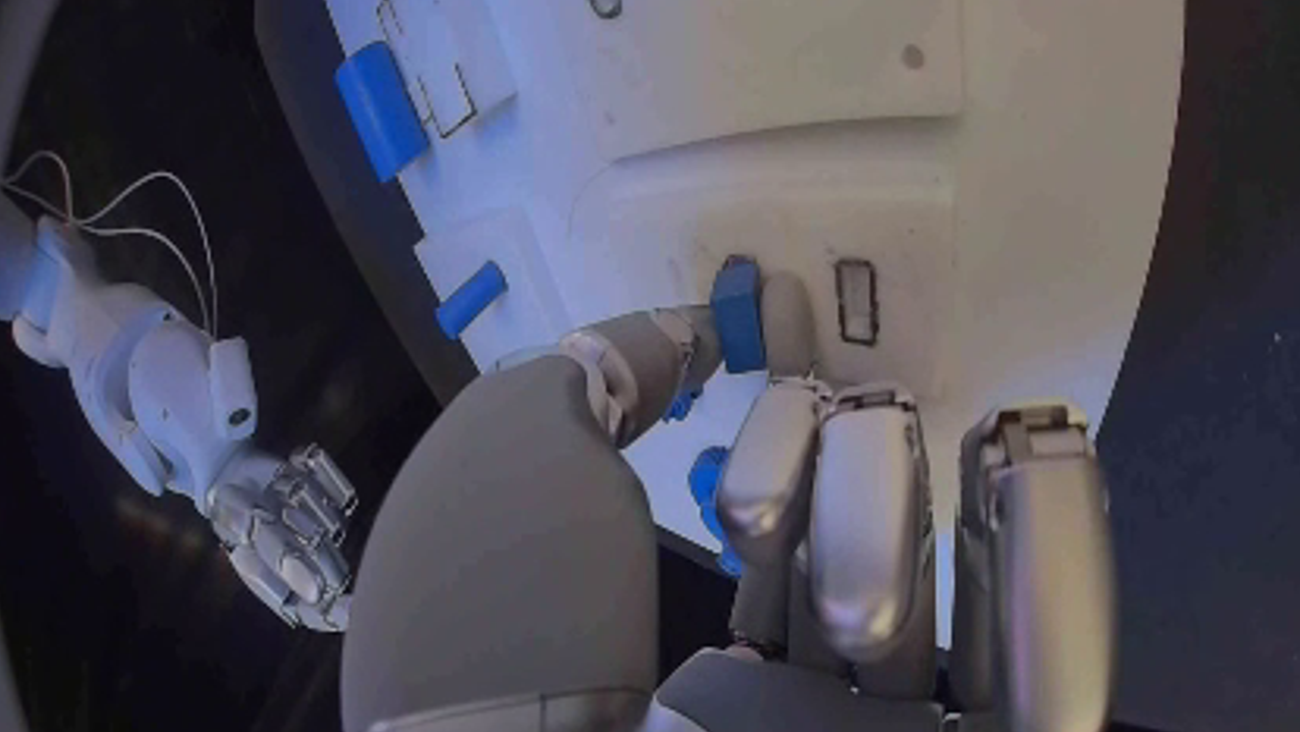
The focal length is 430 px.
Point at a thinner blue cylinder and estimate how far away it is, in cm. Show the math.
Location: (488, 284)
Endpoints: (443, 326), (498, 270)
Apparent size = √((498 − 443)² + (326 − 270)²) = 78 px
Physical size ≈ 3.5 cm
Distance from the camera = focal length × physical size / apparent size = 430 × 3.5 / 78 = 19.3 cm
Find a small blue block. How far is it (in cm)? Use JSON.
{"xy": [739, 315], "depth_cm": 12.5}
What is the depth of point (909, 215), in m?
0.10
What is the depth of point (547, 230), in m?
0.18
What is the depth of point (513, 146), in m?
0.16
